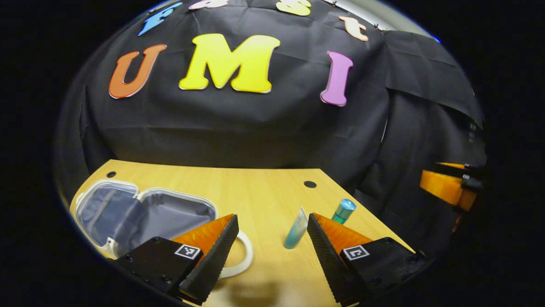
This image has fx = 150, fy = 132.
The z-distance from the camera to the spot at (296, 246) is 26.5 centimeters.
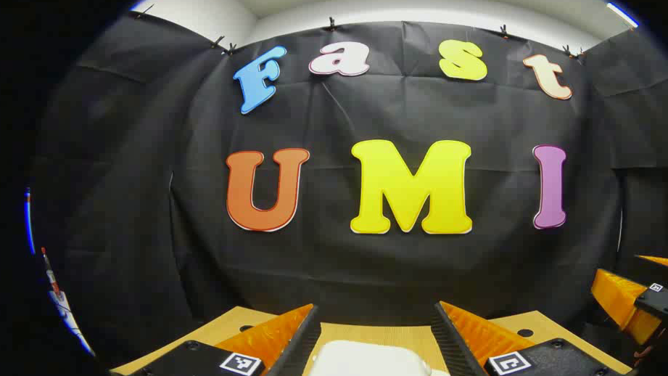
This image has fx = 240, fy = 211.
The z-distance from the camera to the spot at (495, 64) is 56.7 centimeters.
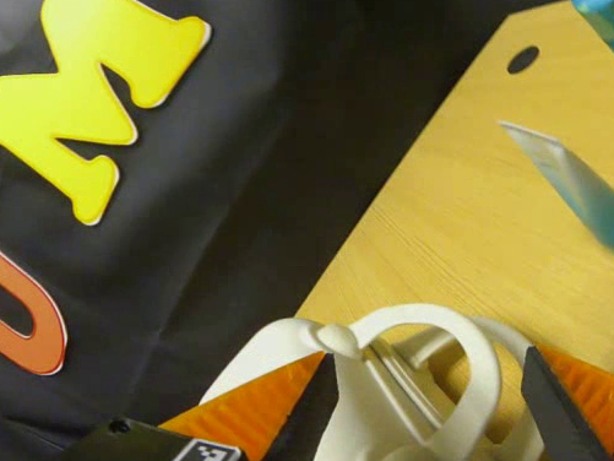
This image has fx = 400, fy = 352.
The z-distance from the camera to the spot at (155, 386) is 56.2 centimeters.
